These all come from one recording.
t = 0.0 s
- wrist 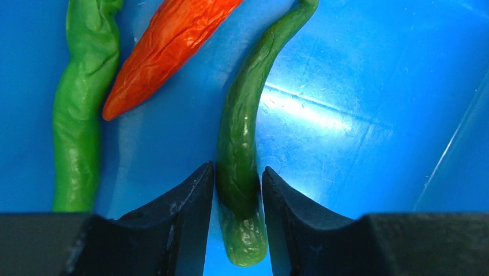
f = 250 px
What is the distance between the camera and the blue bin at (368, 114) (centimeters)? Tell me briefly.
16.0 centimeters from the camera.

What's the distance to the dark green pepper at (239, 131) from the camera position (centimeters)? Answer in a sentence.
The depth is 12.7 centimeters.

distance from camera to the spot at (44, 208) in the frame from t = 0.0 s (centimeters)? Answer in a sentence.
It's roughly 15.1 centimeters from the lens.

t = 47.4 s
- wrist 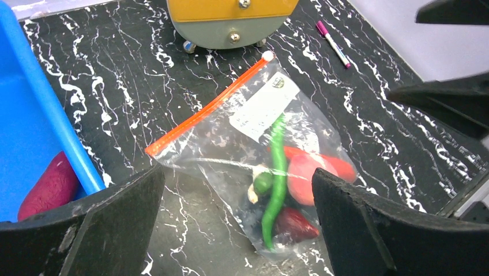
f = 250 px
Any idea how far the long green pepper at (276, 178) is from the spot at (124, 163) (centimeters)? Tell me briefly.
roughly 23.6 centimeters

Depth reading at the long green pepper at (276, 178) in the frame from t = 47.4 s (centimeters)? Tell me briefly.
Depth: 36.3 centimeters.

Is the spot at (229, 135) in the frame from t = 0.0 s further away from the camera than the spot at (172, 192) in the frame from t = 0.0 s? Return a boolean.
true

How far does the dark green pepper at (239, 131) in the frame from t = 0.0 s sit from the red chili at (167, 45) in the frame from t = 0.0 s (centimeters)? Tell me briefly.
About 5.4 centimeters apart.

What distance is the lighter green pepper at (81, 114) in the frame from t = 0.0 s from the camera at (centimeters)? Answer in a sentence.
I'd say 12.2 centimeters.

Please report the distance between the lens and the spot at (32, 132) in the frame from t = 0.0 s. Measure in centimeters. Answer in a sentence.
The camera is 13.9 centimeters from the spot at (32, 132) in the frame from t = 0.0 s.

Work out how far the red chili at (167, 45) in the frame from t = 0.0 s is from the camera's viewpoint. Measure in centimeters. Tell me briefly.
Close to 11.6 centimeters.

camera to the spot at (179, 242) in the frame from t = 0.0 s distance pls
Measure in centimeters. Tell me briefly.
8.0 centimeters from the camera.

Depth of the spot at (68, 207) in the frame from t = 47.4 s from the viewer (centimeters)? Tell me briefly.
8.4 centimeters or so.

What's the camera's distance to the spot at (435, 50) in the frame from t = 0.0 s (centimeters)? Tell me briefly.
15.3 centimeters, roughly.

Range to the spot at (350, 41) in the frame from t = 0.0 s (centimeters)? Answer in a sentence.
It's 14.6 centimeters away.

